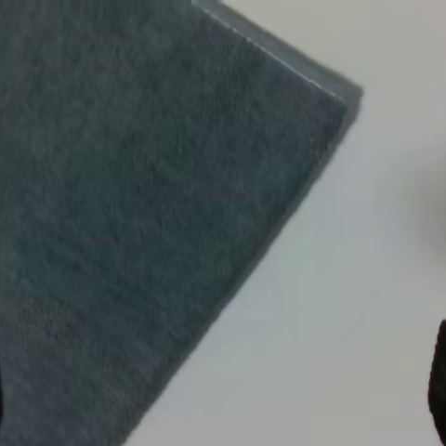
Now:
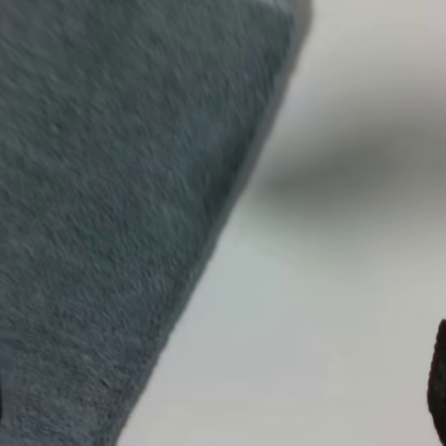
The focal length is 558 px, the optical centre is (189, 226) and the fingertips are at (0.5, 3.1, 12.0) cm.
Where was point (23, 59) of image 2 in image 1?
[172, 104]
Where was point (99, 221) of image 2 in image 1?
[194, 218]
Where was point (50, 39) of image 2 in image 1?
[193, 94]
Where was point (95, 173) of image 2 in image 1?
[199, 185]
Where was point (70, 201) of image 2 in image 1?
[178, 200]
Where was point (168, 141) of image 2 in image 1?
[251, 172]
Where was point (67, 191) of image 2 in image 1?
[178, 194]
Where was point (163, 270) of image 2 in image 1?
[229, 259]
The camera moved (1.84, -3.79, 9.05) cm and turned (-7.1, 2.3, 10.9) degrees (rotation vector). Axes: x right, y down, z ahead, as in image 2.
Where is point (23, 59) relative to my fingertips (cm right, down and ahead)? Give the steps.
Same point in image 1: (172, 104)
Lens distortion: small
With the camera's turn undone = (172, 104) rotated by (7.1, -2.3, -10.9) degrees = (118, 37)
Parallax in x = 118 - 23 = 95 px
Pixels from centre = 118 - 189 = -71 px
Depth = (focal length * move right - pixels from centre * move ahead) / parallax = (558 * 1.84 - (-71) * 9.05) / 95 = (1026.72 - (-642.55)) / 95 = 1669.27 / 95 = 17.6 cm
Right of the camera = (x - centre x) * depth / focal length = (23 - 189) * 17.6 / 558 = -5.2 cm
Down from the camera = (y - centre y) * depth / focal length = (59 - 226) * 17.6 / 558 = -5.3 cm
Offset = (right, down, depth) - fingertips = (-5.2, -5.3, 17.6) - (0.5, 3.1, 12.0) = (-5.7, -8.4, 5.6) cm
Would the fingertips close on that exact spot? no
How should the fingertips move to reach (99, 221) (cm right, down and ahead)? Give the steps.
Same point in image 1: (194, 218)
Lens distortion: small
With the camera's turn undone = (194, 218) rotated by (7.1, -2.3, -10.9) degrees = (163, 150)
Parallax in y = 150 - 221 = -71 px
Pixels from centre = 150 - 226 = -76 px
Depth = (focal length * move down - pixels from centre * move ahead) / parallax = (558 * (-3.79) - (-76) * 9.05) / (-71) = (-2114.82 - (-687.8)) / (-71) = -1427.02 / (-71) = 20.1 cm
Right of the camera = (x - centre x) * depth / focal length = (99 - 189) * 20.1 / 558 = -3.2 cm
Down from the camera = (y - centre y) * depth / focal length = (221 - 226) * 20.1 / 558 = -0.2 cm
Offset = (right, down, depth) - fingertips = (-3.2, -0.2, 20.1) - (0.5, 3.1, 12.0) = (-3.7, -3.3, 8.1) cm
Would the fingertips close on that exact spot? no
